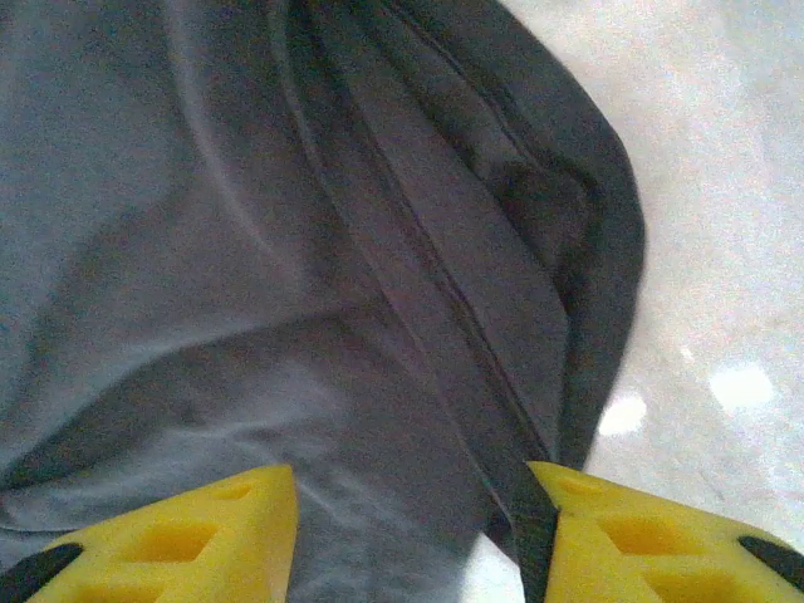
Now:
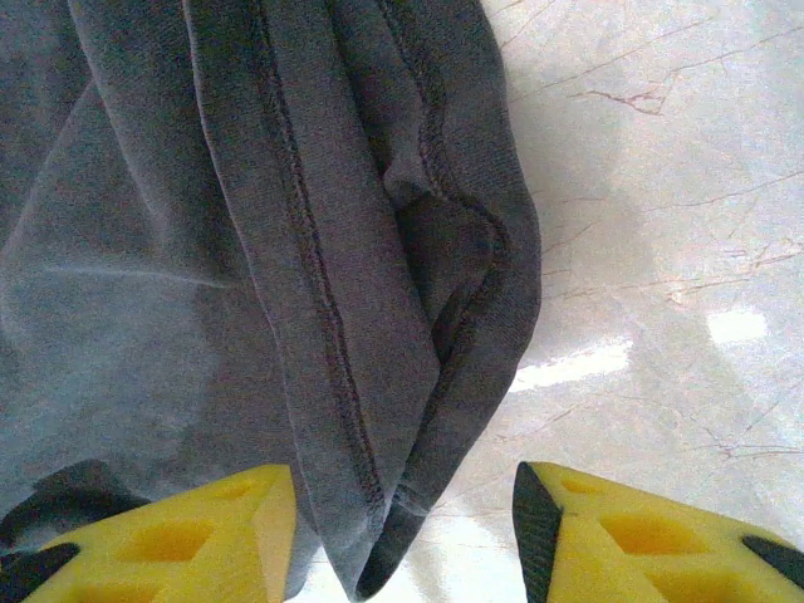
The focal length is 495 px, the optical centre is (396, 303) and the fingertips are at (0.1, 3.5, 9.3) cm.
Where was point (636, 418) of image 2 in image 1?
[640, 464]
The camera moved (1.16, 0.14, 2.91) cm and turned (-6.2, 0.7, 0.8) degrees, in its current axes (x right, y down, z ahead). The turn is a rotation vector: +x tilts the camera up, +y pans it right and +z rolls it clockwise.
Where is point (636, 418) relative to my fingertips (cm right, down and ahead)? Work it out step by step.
In image 1: (640, 464)
Lens distortion: small
Corrected for the turn = (640, 464) rotated by (6.2, -0.7, -0.8) degrees = (628, 403)
Shift in y = 403 − 418 = -15 px
Pixels from centre = 403 − 303 = 100 px
Depth = (focal length × move down − pixels from centre × move ahead) / shift = (495 × 0.14 − 100 × 2.91) / (-15) = (69.3 − 291) / (-15) = -221.7 / (-15) = 14.8 cm
Right of the camera = (x − centre x) × depth / focal length = (636 − 396) × 14.8 / 495 = 7.2 cm
Down from the camera = (y − centre y) × depth / focal length = (418 − 303) × 14.8 / 495 = 3.4 cm
Offset = (right, down, depth) − fingertips = (7.2, 3.4, 14.8) − (0.1, 3.5, 9.3) = (7.1, -0.1, 5.5) cm
Would the fingertips close on that exact spot? no
